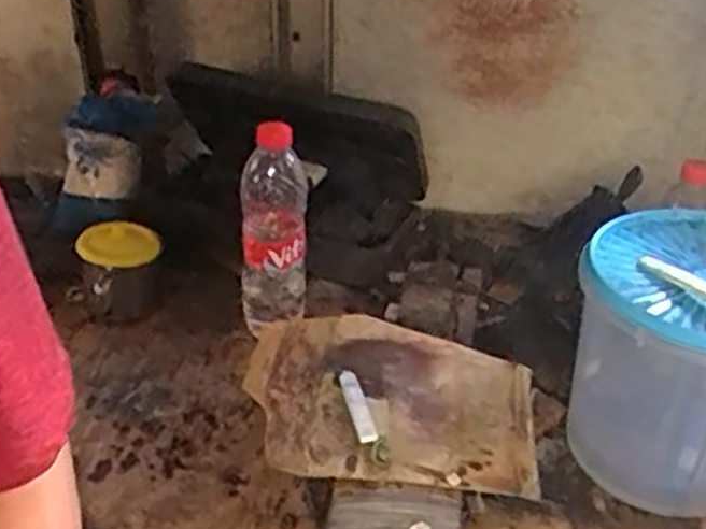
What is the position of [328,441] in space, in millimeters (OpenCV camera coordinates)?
(-18, 138, 664)

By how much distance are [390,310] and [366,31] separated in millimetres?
378

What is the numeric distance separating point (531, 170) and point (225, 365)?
50.1 cm

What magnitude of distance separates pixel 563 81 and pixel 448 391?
1.646 feet

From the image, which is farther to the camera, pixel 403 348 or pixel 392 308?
pixel 392 308

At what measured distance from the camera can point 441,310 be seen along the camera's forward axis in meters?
0.863

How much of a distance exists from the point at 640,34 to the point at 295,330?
0.532 meters

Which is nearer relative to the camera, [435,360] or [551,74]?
[435,360]

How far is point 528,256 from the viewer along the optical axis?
992mm

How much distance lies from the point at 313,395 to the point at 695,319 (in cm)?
31.3

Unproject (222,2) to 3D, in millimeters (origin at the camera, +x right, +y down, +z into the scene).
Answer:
(-161, -324, 1067)

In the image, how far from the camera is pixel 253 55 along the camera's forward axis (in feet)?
3.588

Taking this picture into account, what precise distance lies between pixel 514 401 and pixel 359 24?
55.3 centimetres

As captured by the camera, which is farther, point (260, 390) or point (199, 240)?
point (199, 240)

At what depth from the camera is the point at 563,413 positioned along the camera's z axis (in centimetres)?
77.8

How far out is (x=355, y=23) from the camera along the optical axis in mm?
1053

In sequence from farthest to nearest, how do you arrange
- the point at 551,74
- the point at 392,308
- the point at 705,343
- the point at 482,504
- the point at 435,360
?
the point at 551,74, the point at 392,308, the point at 435,360, the point at 482,504, the point at 705,343

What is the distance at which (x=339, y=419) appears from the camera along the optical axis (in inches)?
27.11

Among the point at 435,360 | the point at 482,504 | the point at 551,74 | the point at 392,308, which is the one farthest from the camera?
the point at 551,74

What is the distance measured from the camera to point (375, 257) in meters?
0.917

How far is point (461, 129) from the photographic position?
1.100 metres

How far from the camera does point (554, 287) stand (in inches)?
36.39

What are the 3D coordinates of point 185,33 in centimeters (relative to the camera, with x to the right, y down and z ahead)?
(-20.7, -28.7, 107.7)
